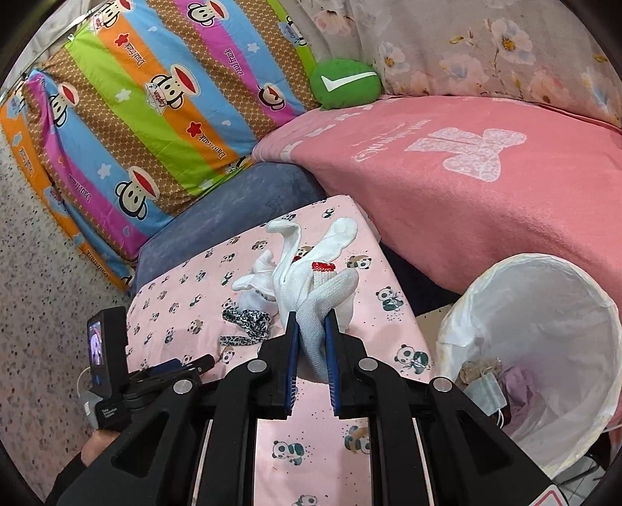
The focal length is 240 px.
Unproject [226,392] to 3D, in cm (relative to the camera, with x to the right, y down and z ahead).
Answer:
(-2.7, 4.0, 6.4)

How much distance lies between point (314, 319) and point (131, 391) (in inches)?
7.23

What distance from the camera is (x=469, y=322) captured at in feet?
0.625

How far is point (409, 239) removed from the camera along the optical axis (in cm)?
47.5

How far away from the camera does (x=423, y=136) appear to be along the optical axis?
1.500ft

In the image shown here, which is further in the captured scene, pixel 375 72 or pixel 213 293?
pixel 375 72

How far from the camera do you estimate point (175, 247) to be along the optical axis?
0.670 metres

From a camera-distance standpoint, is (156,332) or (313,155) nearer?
(156,332)

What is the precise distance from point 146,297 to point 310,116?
100.7 centimetres

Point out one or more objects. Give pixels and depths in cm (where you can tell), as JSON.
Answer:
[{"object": "white basket", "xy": [563, 303]}, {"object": "pink-covered sofa", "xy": [467, 187], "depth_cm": 29.3}, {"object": "face mask", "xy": [485, 389]}, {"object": "white glove", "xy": [311, 284]}, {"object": "striped monkey-print cover", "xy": [136, 117], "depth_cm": 61.1}]

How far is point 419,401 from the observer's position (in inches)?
2.52

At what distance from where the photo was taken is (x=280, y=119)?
0.992 meters

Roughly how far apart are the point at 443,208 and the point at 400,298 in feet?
0.612

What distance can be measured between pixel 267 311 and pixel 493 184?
1.206 ft

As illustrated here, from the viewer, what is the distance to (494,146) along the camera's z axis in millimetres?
329

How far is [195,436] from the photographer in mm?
55

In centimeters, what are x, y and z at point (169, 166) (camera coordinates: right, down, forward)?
(-58.3, -39.1, 80.1)
